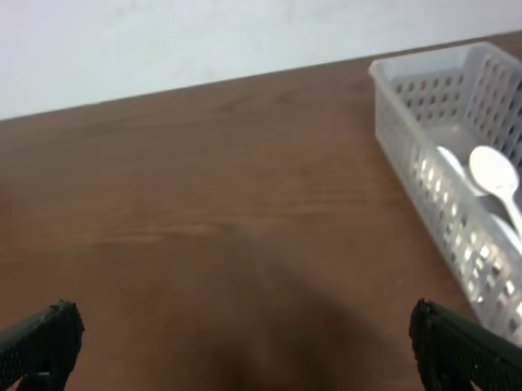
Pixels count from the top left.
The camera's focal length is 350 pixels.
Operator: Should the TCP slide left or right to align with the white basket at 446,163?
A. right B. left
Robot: A
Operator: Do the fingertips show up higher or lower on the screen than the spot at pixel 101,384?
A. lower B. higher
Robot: B
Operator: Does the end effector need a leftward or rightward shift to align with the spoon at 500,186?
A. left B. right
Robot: B
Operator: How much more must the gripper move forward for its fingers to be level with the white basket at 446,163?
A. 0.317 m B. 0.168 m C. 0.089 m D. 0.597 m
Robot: B
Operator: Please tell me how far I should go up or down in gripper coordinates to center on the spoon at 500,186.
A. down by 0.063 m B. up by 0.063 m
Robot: A
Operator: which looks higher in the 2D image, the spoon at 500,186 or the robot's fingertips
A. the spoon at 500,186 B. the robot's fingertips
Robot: A
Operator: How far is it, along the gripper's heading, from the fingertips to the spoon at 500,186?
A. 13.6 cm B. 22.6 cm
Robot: B
